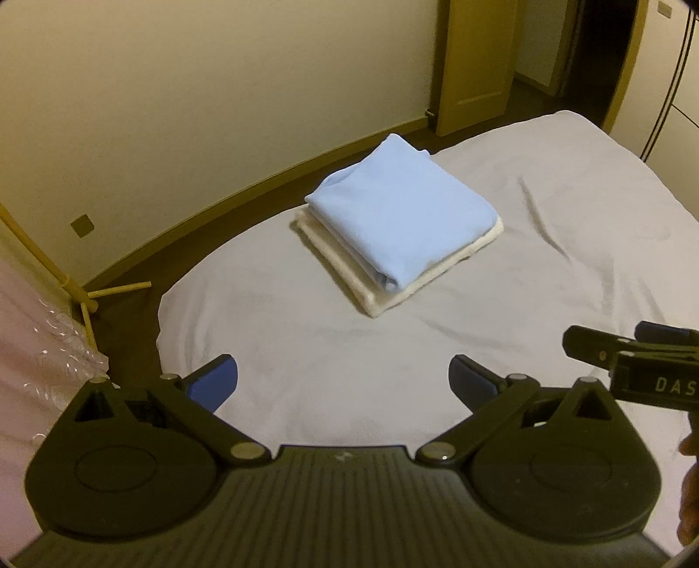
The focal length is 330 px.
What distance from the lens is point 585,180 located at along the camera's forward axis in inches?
26.08

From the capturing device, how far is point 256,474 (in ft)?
0.178

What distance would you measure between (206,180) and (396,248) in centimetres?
118.4

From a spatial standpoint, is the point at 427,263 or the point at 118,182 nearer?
the point at 427,263

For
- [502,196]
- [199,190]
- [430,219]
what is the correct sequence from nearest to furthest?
1. [430,219]
2. [502,196]
3. [199,190]

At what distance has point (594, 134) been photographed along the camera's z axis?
2.706ft

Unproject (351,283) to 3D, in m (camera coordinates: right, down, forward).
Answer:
(0.000, -0.007, 0.483)

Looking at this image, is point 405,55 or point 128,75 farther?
point 405,55

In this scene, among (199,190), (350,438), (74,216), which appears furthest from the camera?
(199,190)

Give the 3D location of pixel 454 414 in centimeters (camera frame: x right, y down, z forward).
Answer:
(14.2, 17.3, 41.0)

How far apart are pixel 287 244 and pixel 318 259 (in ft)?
0.201

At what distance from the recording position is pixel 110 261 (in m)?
1.205

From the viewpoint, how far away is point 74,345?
31.57 inches

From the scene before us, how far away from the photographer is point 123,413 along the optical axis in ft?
0.220

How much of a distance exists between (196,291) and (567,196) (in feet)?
2.655

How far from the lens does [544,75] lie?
2493 mm

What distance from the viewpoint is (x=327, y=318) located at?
0.477 m

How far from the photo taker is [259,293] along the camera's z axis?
49.6 centimetres

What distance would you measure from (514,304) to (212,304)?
497mm

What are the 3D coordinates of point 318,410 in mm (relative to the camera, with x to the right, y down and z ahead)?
(-42, 158, 404)

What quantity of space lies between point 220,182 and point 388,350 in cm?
124.1

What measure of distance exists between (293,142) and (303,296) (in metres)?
1.209

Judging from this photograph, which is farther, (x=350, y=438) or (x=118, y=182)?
(x=118, y=182)
